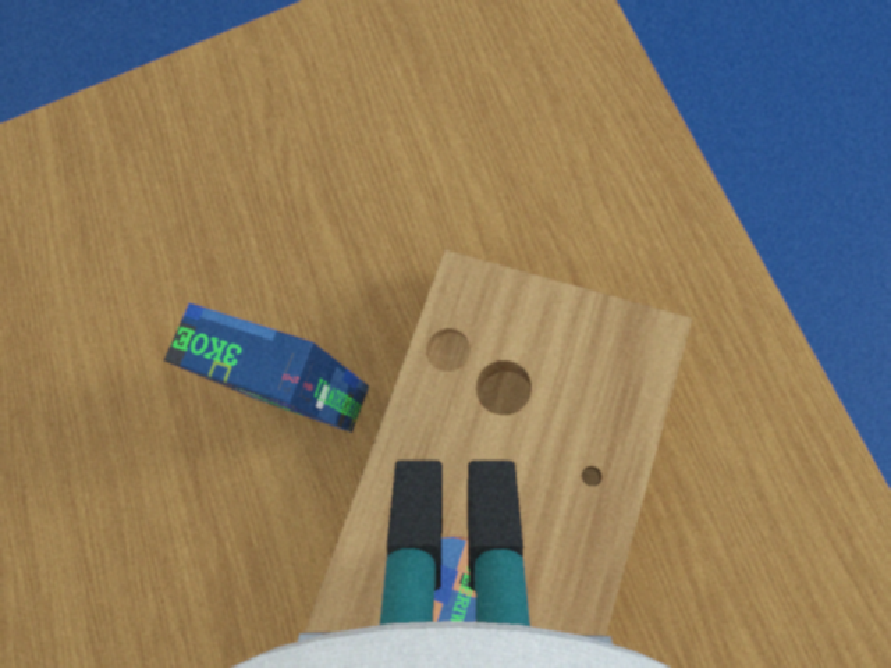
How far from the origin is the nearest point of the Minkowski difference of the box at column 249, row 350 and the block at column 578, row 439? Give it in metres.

~0.02 meters.

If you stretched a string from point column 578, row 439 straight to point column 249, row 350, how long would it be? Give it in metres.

~0.15 meters.

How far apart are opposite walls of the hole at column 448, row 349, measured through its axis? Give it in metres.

~0.02 meters.

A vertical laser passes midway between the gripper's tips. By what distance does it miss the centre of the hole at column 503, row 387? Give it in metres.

~0.05 meters.

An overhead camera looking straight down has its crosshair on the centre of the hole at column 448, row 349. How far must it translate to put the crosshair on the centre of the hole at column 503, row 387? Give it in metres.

~0.03 meters.

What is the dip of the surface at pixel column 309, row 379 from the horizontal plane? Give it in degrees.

~90°.

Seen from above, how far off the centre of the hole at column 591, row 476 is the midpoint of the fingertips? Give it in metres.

~0.04 meters.

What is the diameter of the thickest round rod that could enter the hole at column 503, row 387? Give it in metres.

~0.03 meters.

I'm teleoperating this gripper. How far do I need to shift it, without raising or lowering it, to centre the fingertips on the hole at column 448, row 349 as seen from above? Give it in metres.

~0.07 meters.

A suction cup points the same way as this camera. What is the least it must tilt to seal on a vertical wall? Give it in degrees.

~73°.

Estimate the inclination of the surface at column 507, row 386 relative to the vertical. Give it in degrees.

~90°.

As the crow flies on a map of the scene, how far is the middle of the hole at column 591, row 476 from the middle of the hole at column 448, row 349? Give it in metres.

~0.09 meters.

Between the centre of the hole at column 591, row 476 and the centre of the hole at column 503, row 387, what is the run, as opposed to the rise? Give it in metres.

~0.06 meters.

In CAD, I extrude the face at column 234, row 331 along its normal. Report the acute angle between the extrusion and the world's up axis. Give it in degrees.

~0°.

